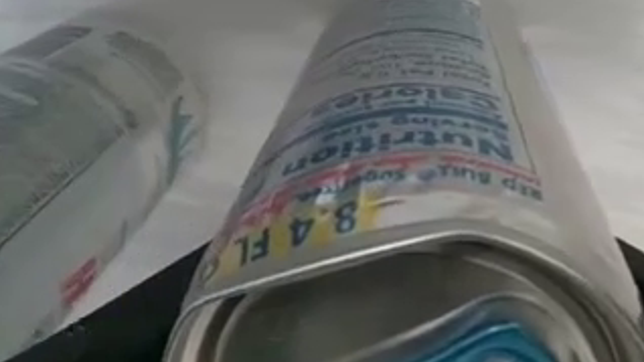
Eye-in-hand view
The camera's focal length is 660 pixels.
From the lens, point (x=412, y=348) is about 68 millimeters away.
Point (x=612, y=294) is at a depth of 65 millimeters.
For point (x=100, y=150) versus point (x=438, y=21), the deeper object is point (x=100, y=150).
The depth at point (x=120, y=17) is 201 millimeters.
A string stretched from point (x=612, y=294) to point (x=420, y=49) would measure 55 millimeters.
The range from the camera to point (x=282, y=243) is 67 millimeters.
